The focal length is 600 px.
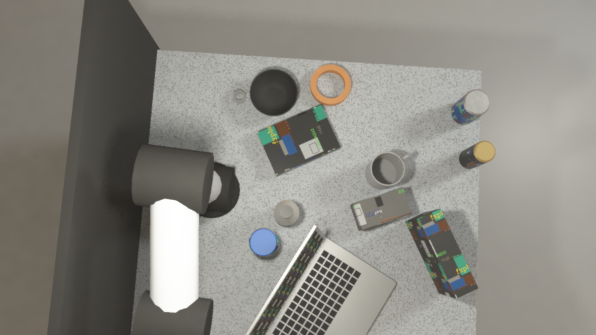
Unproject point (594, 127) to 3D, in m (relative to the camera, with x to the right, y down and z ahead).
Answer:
(1.266, -0.172, 2.553)

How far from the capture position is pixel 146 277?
1.51m

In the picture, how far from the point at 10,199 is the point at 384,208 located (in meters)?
1.72

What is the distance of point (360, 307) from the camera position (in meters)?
1.50

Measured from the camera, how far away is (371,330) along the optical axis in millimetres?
1502

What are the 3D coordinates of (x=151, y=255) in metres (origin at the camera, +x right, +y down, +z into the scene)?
(-0.249, 0.150, 1.017)

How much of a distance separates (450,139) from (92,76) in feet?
3.00

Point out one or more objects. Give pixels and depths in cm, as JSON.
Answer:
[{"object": "bowl", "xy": [273, 92], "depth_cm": 157.3}, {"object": "nut", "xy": [236, 94], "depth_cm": 156.2}, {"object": "mug", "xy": [385, 170], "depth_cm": 155.1}]

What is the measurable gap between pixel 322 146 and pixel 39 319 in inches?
61.53

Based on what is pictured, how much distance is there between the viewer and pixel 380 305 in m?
1.50

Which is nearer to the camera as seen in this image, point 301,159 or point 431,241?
point 431,241

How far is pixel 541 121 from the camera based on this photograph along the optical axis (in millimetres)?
2552

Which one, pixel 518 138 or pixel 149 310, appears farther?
pixel 518 138

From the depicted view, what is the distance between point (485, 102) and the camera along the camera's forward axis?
145.8cm

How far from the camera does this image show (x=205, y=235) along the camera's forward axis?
60.04 inches

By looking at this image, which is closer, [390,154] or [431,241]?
[431,241]

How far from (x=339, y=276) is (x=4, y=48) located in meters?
1.88

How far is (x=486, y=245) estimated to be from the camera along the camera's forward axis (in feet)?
8.13
